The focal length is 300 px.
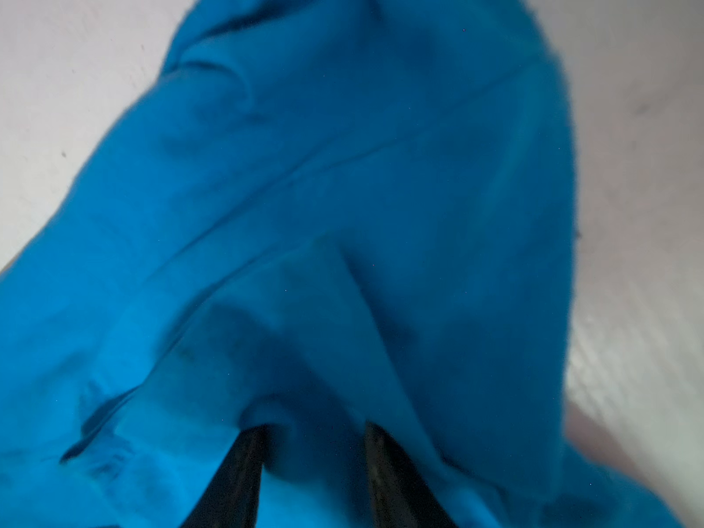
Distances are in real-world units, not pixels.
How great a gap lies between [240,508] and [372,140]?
0.086 m

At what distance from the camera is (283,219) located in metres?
0.084

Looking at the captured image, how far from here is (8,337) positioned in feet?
0.378

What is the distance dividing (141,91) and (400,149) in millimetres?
86

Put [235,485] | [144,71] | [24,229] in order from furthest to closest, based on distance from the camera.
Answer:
[24,229] → [144,71] → [235,485]

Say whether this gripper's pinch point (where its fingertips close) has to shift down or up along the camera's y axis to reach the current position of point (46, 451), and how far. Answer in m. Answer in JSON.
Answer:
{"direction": "down", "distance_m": 0.035}

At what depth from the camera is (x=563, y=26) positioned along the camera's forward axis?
0.222 feet

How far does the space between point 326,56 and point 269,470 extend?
0.111 metres

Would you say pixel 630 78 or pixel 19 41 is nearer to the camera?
pixel 630 78

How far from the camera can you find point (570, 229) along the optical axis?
0.076 metres

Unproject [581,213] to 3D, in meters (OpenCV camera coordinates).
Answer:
(0.051, -0.011, 0.075)

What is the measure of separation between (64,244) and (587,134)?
0.167 meters

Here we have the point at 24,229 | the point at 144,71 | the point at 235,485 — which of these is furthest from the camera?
the point at 24,229

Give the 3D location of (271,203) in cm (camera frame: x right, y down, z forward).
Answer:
(-2.4, -1.6, 8.4)

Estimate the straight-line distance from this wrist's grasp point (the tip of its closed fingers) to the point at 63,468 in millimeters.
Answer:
132

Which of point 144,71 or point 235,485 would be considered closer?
point 235,485

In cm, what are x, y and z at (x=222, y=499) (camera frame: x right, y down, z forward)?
(-2.7, 4.6, 5.9)

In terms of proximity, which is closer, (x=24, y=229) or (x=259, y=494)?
(x=259, y=494)

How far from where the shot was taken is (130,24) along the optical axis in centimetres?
8.6

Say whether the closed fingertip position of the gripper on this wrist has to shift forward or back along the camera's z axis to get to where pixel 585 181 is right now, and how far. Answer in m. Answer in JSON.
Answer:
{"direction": "back", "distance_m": 0.020}

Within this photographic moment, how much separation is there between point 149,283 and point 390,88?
9.7 centimetres

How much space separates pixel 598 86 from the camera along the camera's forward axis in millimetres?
69

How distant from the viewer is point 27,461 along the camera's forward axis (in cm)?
12.5

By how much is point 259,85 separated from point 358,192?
0.037m

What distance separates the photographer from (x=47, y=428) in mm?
121

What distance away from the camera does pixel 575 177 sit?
74 millimetres

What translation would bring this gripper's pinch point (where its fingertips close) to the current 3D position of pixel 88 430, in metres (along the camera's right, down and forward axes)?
(-0.102, 0.019, 0.022)
